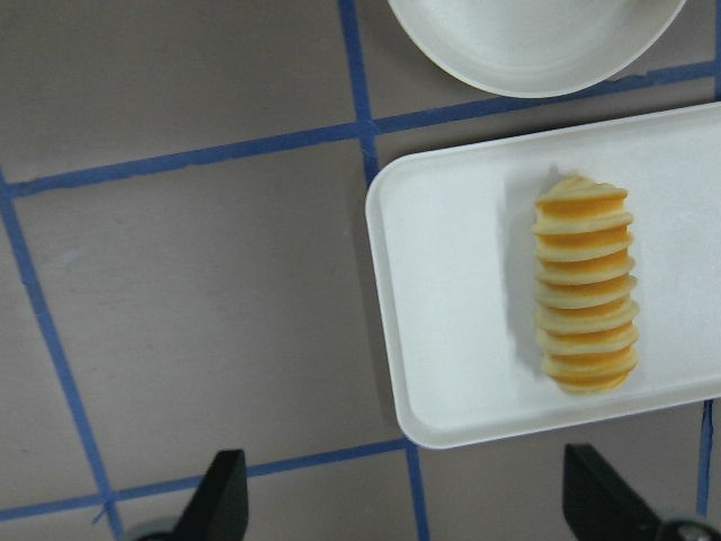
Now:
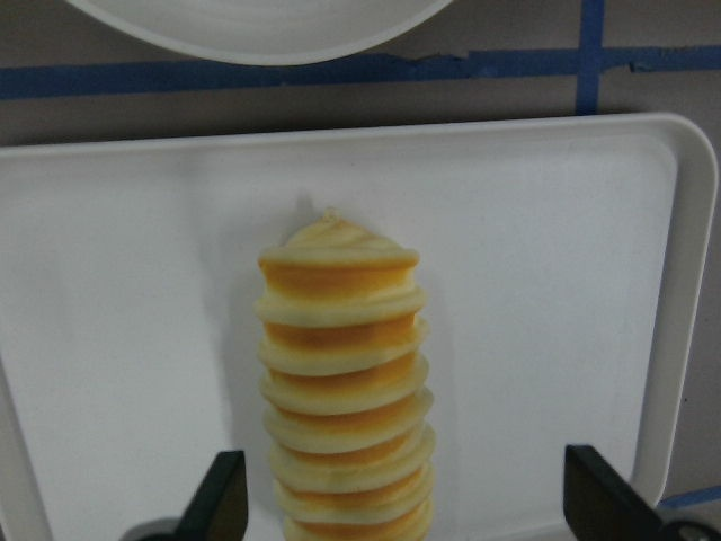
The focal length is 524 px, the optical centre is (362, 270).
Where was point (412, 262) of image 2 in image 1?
[625, 195]
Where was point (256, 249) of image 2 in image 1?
[524, 199]
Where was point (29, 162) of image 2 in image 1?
[412, 161]
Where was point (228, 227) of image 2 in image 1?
[510, 187]
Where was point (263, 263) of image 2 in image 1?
[539, 203]
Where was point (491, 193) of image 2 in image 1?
[664, 154]
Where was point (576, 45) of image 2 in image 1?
[713, 58]
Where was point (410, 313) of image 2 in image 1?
[626, 224]
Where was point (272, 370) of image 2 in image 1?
[546, 262]
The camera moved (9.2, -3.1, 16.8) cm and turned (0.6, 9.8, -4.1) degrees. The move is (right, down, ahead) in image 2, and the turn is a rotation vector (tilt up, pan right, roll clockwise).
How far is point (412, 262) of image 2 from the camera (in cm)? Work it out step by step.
In image 1: (625, 195)
Lens distortion: small
With the camera's turn undone = (625, 195) rotated by (-0.6, -9.8, 4.1) degrees = (525, 220)
Disparity in x = 525 - 412 = 113 px
Pixels from centre = 525 - 362 = 163 px
Depth = (focal length × move right - pixels from centre × move ahead) / disparity = (524 × 9.2 - 163 × 16.8) / 113 = (4820.8 - 2738.4) / 113 = 2082.4 / 113 = 18.4 cm
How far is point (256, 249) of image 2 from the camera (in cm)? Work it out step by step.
In image 1: (524, 199)
Lens distortion: small
With the camera's turn undone = (524, 199) rotated by (-0.6, -9.8, 4.1) degrees = (434, 215)
Disparity in x = 434 - 256 = 178 px
Pixels from centre = 434 - 362 = 72 px
Depth = (focal length × move right - pixels from centre × move ahead) / disparity = (524 × 9.2 - 72 × 16.8) / 178 = (4820.8 - 1209.6) / 178 = 3611.2 / 178 = 20.3 cm
